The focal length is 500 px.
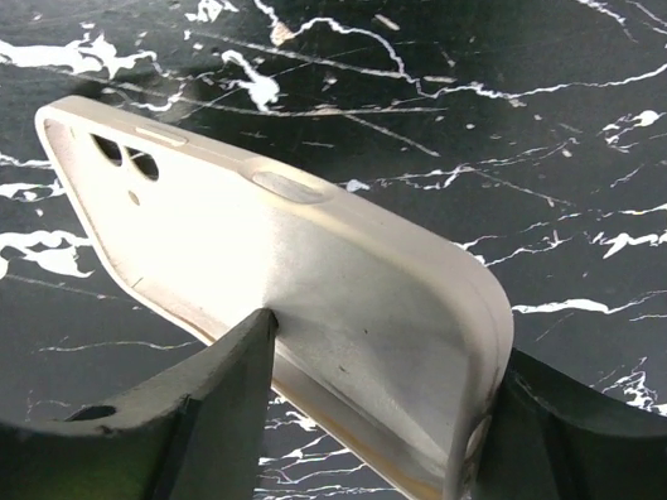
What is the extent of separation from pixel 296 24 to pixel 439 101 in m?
0.05

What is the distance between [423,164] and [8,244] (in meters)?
0.16

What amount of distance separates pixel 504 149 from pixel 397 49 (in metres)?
0.05

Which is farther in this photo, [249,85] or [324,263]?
[249,85]

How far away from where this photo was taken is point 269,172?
11.2 cm

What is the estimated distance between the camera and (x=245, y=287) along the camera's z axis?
0.14 m

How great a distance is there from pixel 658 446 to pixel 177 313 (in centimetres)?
16.5

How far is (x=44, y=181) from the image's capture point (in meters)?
0.18

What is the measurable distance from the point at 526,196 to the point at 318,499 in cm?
26.0

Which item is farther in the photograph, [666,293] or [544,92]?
[666,293]

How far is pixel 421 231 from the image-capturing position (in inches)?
3.85

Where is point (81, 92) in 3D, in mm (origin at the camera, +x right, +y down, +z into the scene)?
(-77, -48, 156)

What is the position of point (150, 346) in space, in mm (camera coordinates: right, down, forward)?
(-84, 44, 233)

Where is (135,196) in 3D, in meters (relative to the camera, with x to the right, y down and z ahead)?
(-0.062, -0.017, 0.158)

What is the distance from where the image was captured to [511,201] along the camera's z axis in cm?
18.4

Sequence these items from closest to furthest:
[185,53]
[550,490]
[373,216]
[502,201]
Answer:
[550,490] < [373,216] < [185,53] < [502,201]

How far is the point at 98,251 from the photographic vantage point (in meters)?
0.18

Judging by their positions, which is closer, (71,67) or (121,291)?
(71,67)

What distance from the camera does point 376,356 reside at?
0.374 ft

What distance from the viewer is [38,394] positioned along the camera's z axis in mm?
254

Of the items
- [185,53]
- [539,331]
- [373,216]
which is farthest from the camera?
[539,331]

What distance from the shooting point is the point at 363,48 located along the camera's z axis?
5.84 inches

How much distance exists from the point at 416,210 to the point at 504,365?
10.0 cm
